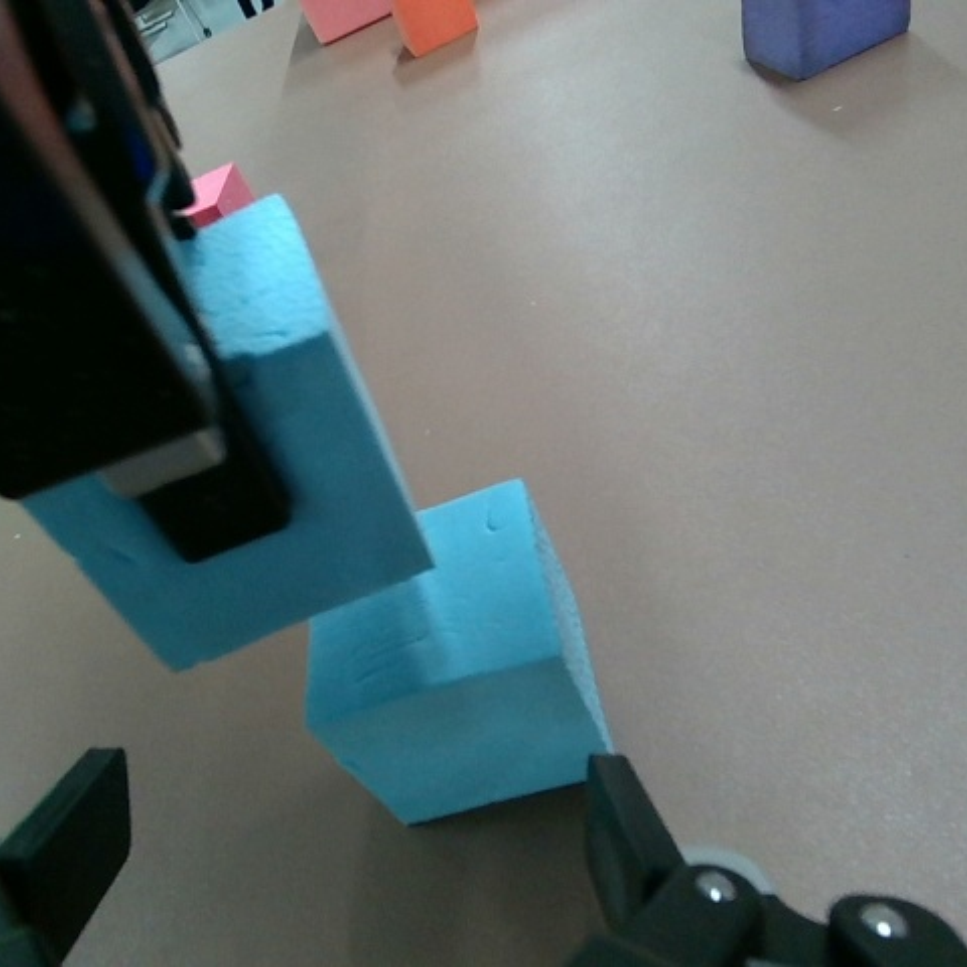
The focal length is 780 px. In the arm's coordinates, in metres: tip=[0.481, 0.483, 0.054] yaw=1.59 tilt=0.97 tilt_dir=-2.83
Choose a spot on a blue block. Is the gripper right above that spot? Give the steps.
Blue block: at (454, 696)
Where the gripper would land: (364, 770)
Error right in the picture ≈ 0.017 m
Error up in the picture ≈ 0.018 m
Picture right, in the arm's axes = (cos(yaw), sin(yaw)) = (cos(1.59), sin(1.59)) = (-0.019, 1.000)
Picture up, in the arm's axes = (-sin(yaw), cos(yaw)) = (-1.000, -0.019)
Move = error right * picture right + error up * picture up = 0.017 * (-0.019, 1.000) + 0.018 * (-1.000, -0.019) = (-0.018, 0.017) m
New position = tip + move = (0.481, 0.483) + (-0.018, 0.017) = (0.463, 0.500) m
Length of the move = sqrt((-0.018)^2 + 0.017^2) = 0.025 m
Lined up (within 0.02 m)? 0.025 >= 0.02, so no
